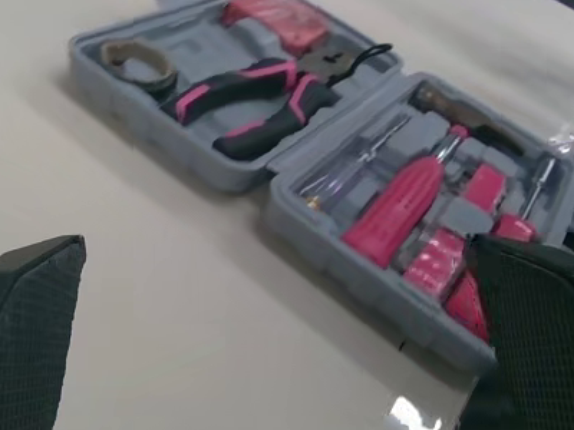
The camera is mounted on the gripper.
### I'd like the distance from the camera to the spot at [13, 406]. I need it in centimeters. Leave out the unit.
6.7

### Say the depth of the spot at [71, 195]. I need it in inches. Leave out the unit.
8.3

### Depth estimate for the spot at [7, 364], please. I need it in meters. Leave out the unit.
0.065

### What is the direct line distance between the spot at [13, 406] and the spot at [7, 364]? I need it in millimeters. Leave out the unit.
6

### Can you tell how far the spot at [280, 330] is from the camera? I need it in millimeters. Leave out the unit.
201

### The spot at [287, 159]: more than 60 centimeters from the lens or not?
no

